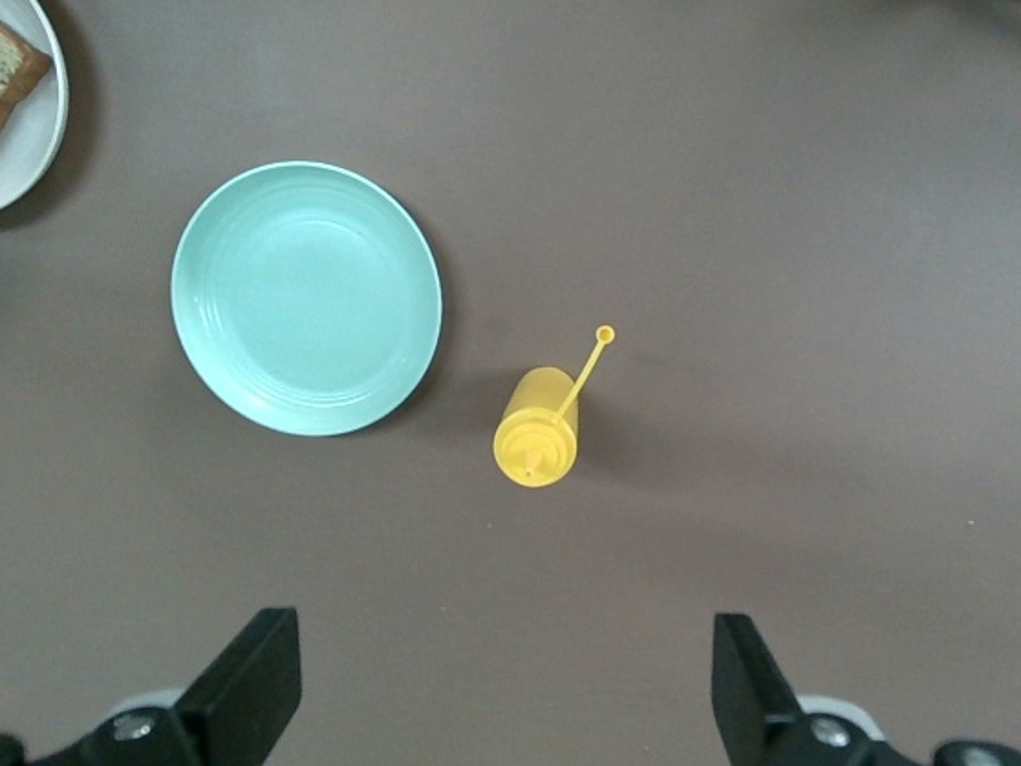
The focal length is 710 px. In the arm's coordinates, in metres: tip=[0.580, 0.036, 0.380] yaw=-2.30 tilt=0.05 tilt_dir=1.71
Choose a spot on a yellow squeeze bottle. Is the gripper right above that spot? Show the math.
Yellow squeeze bottle: pixel (537, 441)
Where the gripper would land: (549, 404)
Gap right in the image ≈ -0.007 m
Gap up in the image ≈ -0.015 m
Image right, in the arm's axes = (cos(yaw), sin(yaw)) = (cos(-2.30), sin(-2.30)) = (-0.666, -0.746)
Image up, in the arm's axes = (-sin(yaw), cos(yaw)) = (0.746, -0.666)
Move = gap right × image right + gap up × image up = -0.007 × (-0.666, -0.746) + (-0.015) × (0.746, -0.666) = (-0.007, 0.015) m
New position = tip + move = (0.580, 0.036) + (-0.007, 0.015) = (0.573, 0.051) m
Distance to move = √((-0.007)² + 0.015²) = 0.017 m
Lined up (within 0.02 m)? 0.017 < 0.02, so yes
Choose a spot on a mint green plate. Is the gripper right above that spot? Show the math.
Mint green plate: pixel (304, 275)
Where the gripper would land: (549, 404)
Gap right in the image ≈ -0.185 m
Gap up in the image ≈ 0.078 m
Image right, in the arm's axes = (cos(yaw), sin(yaw)) = (cos(-2.30), sin(-2.30)) = (-0.666, -0.746)
Image up, in the arm's axes = (-sin(yaw), cos(yaw)) = (0.746, -0.666)
Move = gap right × image right + gap up × image up = -0.185 × (-0.666, -0.746) + 0.078 × (0.746, -0.666) = (0.181, 0.086) m
New position = tip + move = (0.580, 0.036) + (0.181, 0.086) = (0.761, 0.122) m
Distance to move = √(0.181² + 0.086²) = 0.200 m
Lined up (within 0.02 m)? 0.200 ≥ 0.02, so no
